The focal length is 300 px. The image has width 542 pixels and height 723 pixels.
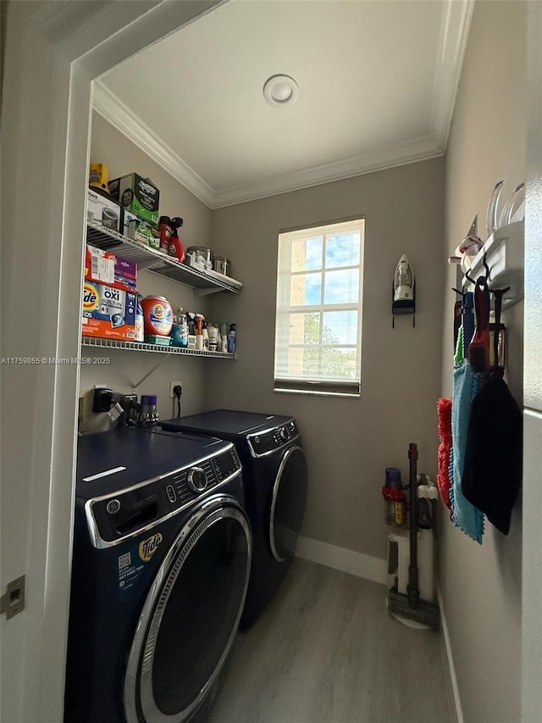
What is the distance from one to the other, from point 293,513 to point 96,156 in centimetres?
215

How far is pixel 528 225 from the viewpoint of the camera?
30cm

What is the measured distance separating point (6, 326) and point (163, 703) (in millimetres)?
1020

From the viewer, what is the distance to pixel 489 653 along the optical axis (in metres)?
0.73

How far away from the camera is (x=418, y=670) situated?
125 centimetres

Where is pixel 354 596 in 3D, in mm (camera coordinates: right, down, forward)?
(461, 1297, 1645)

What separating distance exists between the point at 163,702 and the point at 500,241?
4.35 feet

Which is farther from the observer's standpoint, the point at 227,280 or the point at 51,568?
the point at 227,280

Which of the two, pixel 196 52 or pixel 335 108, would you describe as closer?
pixel 196 52

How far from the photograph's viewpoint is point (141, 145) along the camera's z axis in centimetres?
175

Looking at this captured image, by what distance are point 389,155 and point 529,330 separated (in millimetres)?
1972

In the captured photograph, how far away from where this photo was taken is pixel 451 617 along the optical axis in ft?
3.97

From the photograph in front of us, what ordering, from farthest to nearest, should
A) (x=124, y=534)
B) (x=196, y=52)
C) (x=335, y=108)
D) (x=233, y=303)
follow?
(x=233, y=303) > (x=335, y=108) > (x=196, y=52) > (x=124, y=534)

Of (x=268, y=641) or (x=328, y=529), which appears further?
(x=328, y=529)

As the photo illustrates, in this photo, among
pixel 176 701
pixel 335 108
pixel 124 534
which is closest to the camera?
pixel 124 534

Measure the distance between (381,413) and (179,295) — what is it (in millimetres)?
1524

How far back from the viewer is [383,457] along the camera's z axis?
1775 millimetres

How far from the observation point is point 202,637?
945 millimetres

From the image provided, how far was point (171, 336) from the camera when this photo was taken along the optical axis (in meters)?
1.70

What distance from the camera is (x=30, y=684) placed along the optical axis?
1.66 ft

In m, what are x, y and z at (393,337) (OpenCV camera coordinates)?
(0.73, -0.14, 1.79)

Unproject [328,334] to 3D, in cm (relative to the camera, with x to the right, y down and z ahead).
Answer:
(39, -19, 203)

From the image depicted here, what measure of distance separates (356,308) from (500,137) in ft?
4.05
